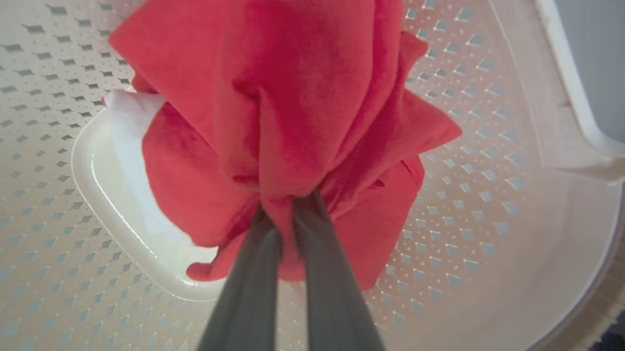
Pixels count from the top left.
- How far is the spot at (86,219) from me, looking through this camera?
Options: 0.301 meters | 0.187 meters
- 0.187 meters
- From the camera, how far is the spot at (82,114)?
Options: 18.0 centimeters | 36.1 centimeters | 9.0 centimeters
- 18.0 centimeters
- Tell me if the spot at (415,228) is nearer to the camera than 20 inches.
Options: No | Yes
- Yes
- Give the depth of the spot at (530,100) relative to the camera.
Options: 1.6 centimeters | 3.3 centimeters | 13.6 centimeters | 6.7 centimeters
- 13.6 centimeters
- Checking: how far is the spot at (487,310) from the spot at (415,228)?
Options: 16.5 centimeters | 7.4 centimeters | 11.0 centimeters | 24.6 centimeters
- 7.4 centimeters
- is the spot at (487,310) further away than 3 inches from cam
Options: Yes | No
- Yes
